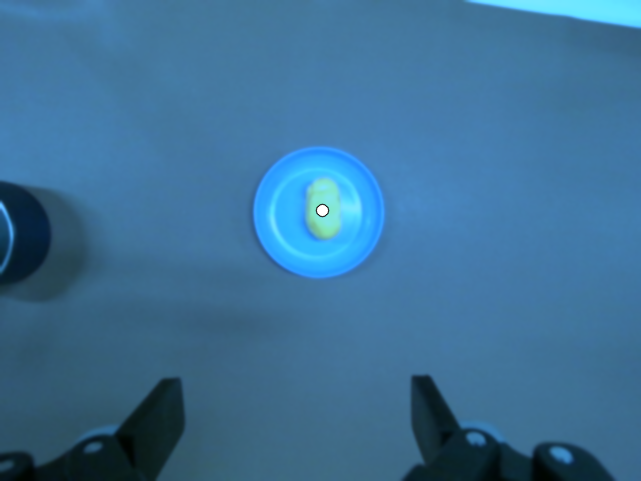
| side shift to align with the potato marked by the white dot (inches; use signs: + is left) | -0.6 |
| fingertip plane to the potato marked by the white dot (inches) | 16.1 |
